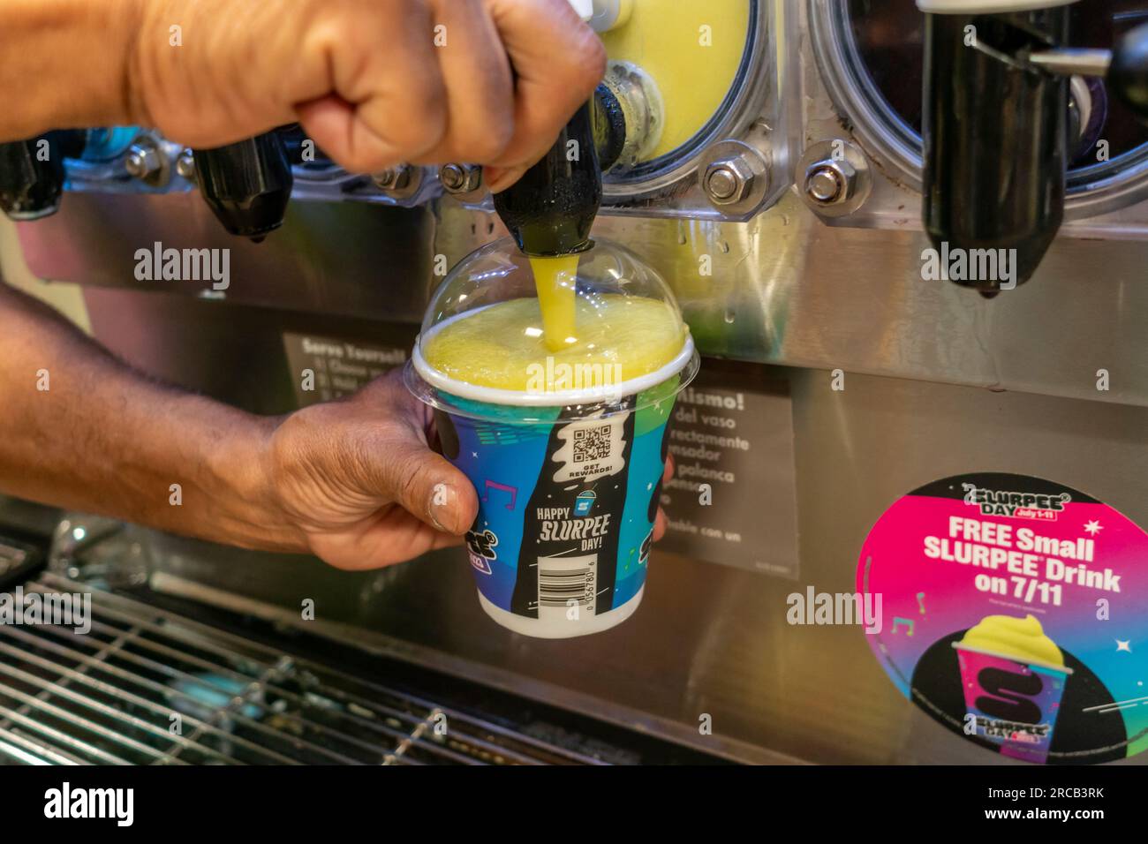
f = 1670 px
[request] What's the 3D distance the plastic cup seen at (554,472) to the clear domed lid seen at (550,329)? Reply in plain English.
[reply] From the plastic cup seen at (554,472) to the clear domed lid seen at (550,329) it is 5.0 cm.
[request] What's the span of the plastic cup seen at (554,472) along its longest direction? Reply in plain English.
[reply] Judging from the image, the plastic cup seen at (554,472) is about 13.8 cm long.
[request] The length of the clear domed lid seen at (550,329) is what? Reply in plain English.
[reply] Based on the photo, the length of the clear domed lid seen at (550,329) is estimated at 9.5 cm.
